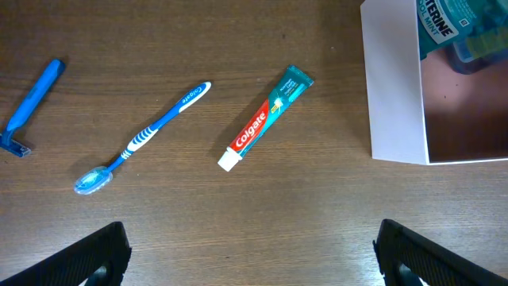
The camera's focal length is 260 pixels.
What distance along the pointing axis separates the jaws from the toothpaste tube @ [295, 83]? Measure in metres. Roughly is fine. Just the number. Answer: 0.23
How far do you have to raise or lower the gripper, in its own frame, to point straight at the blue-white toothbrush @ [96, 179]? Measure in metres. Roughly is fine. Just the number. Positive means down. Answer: 0.09
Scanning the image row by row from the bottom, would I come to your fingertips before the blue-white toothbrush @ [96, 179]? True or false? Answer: true
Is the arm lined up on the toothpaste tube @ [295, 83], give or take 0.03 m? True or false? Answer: false
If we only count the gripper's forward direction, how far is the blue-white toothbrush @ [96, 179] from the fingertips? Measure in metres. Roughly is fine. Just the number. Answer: 0.16
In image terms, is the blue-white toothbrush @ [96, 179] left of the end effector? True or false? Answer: true
